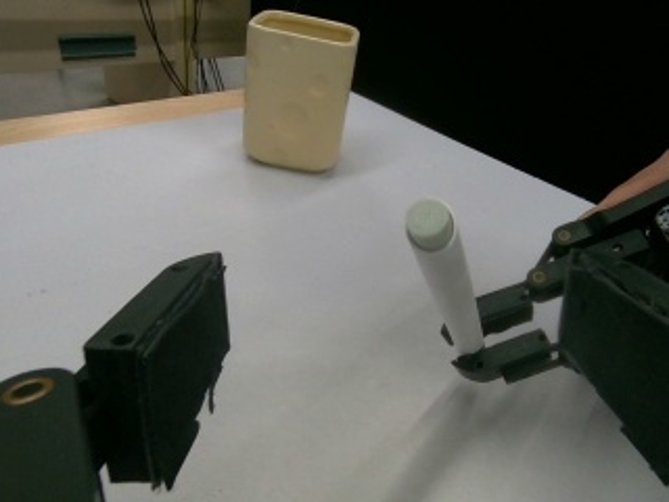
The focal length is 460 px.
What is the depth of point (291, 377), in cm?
22.2
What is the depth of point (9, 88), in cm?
184.1
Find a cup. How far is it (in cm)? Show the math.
Position in the image: (302, 47)
Opposite edges: (244, 82), (347, 100)
Size in pixels = sqrt((347 - 244)^2 + (100 - 82)^2) = 105 px
Real size ≈ 8.0 cm
Distance from the camera = focal length * real size / size in pixels = 460 * 8.0 / 105 = 35.0 cm
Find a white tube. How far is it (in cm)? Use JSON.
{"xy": [431, 224], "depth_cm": 10.8}
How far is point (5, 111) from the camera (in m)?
1.681
